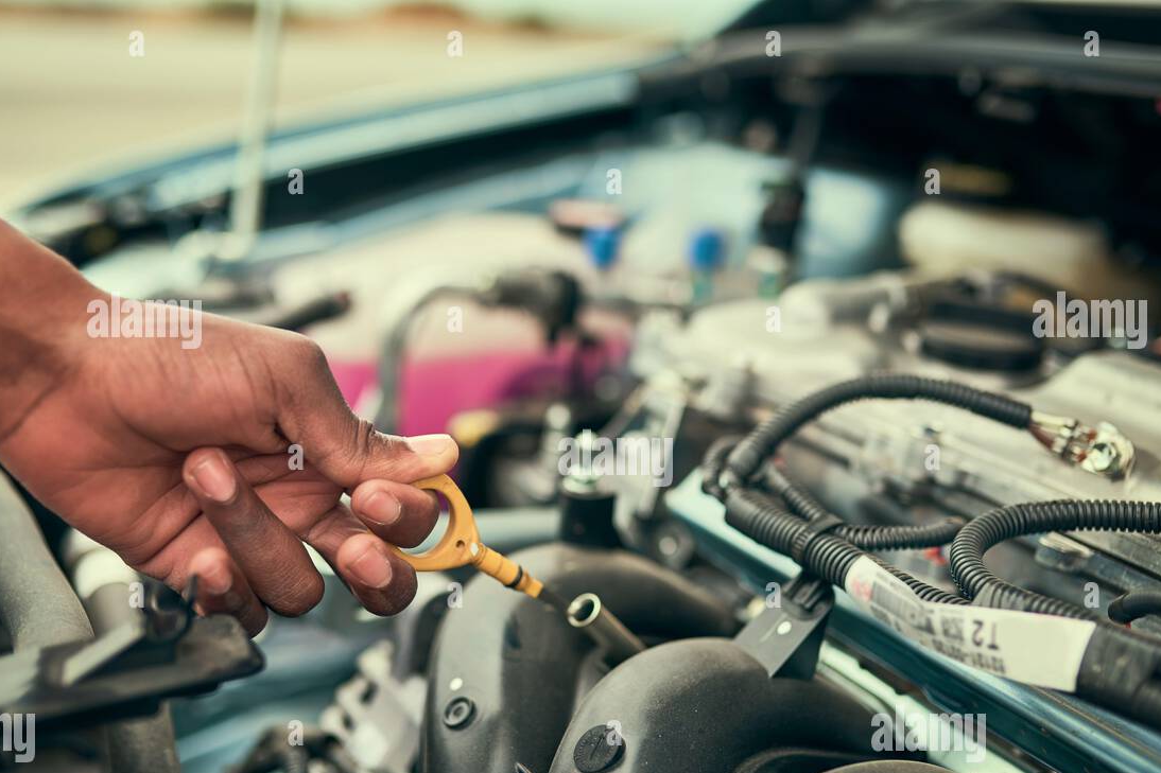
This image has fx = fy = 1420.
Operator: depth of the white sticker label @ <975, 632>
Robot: 40.5 centimeters
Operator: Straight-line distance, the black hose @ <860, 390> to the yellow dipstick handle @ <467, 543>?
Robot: 15.0 centimeters
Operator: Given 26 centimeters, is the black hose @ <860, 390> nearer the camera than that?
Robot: nope
